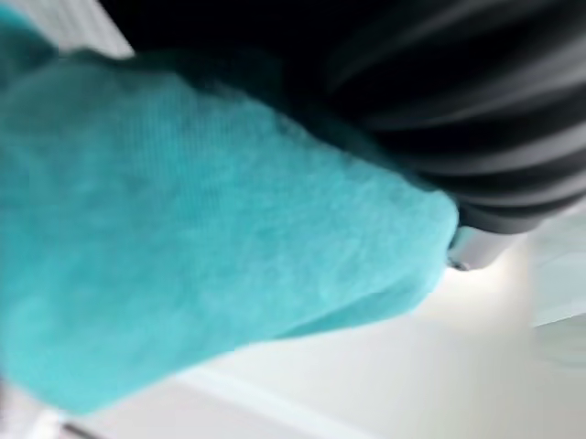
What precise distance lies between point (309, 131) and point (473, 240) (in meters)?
0.08

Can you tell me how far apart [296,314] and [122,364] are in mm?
45

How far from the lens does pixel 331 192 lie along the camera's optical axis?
72 mm

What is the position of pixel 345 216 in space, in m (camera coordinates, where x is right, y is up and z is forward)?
(0.012, 0.003, 0.076)

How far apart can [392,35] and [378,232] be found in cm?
4.8

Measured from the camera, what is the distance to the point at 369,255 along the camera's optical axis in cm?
8.3

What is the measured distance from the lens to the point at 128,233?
0.200 feet

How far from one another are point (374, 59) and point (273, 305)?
64 millimetres

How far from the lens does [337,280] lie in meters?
0.08

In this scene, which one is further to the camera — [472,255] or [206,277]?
[472,255]

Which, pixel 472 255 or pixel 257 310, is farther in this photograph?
pixel 472 255

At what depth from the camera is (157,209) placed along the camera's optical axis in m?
0.06

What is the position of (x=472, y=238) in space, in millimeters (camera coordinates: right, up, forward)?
(63, -4, 102)

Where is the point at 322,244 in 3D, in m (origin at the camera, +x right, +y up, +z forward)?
(0.006, -0.005, 0.076)

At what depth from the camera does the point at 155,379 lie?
73 millimetres

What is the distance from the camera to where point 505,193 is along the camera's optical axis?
0.07 metres

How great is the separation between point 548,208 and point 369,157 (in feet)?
0.19

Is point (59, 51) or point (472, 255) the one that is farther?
point (472, 255)

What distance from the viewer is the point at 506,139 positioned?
61 millimetres

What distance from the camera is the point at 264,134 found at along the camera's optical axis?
0.210ft
